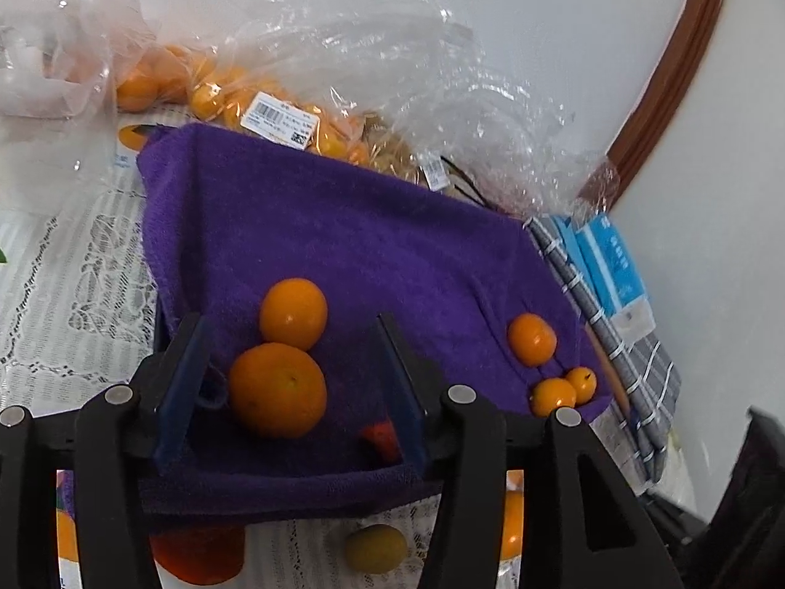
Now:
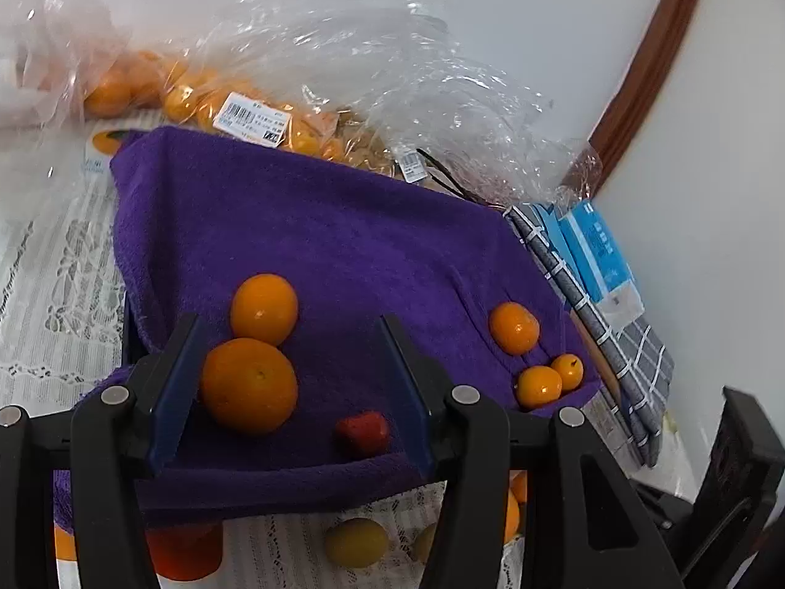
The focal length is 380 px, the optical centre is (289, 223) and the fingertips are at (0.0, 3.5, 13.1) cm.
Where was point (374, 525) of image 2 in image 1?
[394, 532]
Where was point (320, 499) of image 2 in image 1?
[342, 505]
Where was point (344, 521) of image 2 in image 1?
[365, 527]
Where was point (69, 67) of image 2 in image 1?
[102, 59]
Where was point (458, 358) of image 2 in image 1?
[478, 367]
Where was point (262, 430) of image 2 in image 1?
[291, 436]
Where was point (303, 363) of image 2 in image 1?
[332, 369]
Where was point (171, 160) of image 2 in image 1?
[200, 158]
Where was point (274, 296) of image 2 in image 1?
[304, 301]
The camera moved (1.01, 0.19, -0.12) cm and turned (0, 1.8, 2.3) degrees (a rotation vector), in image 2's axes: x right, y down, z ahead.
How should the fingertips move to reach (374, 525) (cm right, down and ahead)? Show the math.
Same point in image 1: (394, 532)
Lens distortion: too large to triangulate
Estimated depth ≈ 11.4 cm
Right of the camera ≈ 3.4 cm
Down from the camera ≈ 12.2 cm
From the fingertips = (right, down, depth) − fingertips = (3.4, 12.2, 11.4) − (0.0, 3.5, 13.1) = (3.4, 8.7, -1.7) cm
If I closed now, would that point be between the fingertips? no
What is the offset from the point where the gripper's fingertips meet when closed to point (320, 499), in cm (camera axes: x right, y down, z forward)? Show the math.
Same point in image 1: (342, 505)
Lens distortion: too large to triangulate
Estimated depth ≈ 11.4 cm
Right of the camera ≈ 1.2 cm
Down from the camera ≈ 10.3 cm
From the fingertips = (right, down, depth) − fingertips = (1.2, 10.3, 11.4) − (0.0, 3.5, 13.1) = (1.2, 6.8, -1.7) cm
If I closed now, would that point be between the fingertips? no
